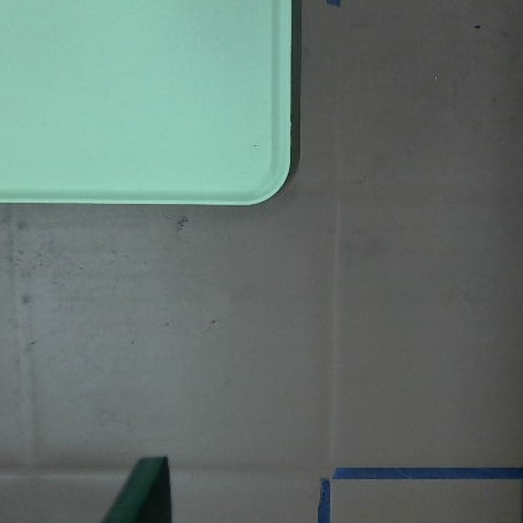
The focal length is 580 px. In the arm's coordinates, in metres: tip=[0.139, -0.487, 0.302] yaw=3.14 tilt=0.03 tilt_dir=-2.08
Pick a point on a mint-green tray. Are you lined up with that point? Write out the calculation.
Mint-green tray: pixel (63, 80)
Where the gripper would land: (313, 305)
Error right in the picture: about -0.182 m
Error up in the picture: about 0.176 m
Picture right, in the arm's axes = (cos(yaw), sin(yaw)) = (cos(3.14), sin(3.14)) = (-1.000, 0.002)
Picture up, in the arm's axes = (-sin(yaw), cos(yaw)) = (-0.002, -1.000)
Move = error right * picture right + error up * picture up = -0.182 * (-1.000, 0.002) + 0.176 * (-0.002, -1.000) = (0.182, -0.176) m
Target = tip + move = (0.139, -0.487) + (0.182, -0.176) = (0.321, -0.663) m
Distance to move = sqrt(0.182^2 + (-0.176)^2) = 0.253 m
Lined up (within 0.02 m)? 0.253 >= 0.02, so no
